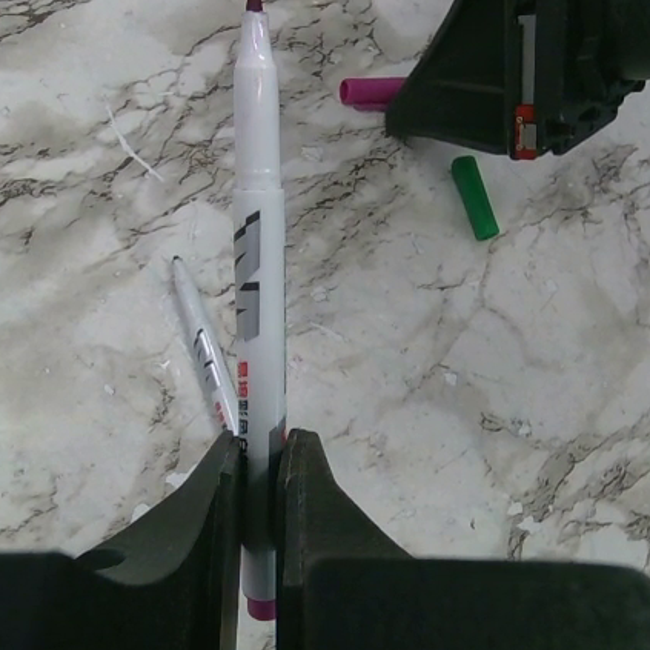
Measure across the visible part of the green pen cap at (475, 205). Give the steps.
Physical span ~ 4.3 cm
Edge pixels: (460, 157), (487, 239)
Span in the image = sqrt((487 - 460)**2 + (239 - 157)**2) = 86 px
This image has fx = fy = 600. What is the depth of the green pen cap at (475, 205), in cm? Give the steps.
Depth = focal length * physical span / span in the image = 600 * 4.3 / 86 = 30.0 cm
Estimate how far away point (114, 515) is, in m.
0.223
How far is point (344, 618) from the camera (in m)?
0.033
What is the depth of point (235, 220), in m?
0.111
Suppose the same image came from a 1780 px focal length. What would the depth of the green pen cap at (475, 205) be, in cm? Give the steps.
Depth = focal length * physical span / span in the image = 1780 * 4.3 / 86 = 89.0 cm
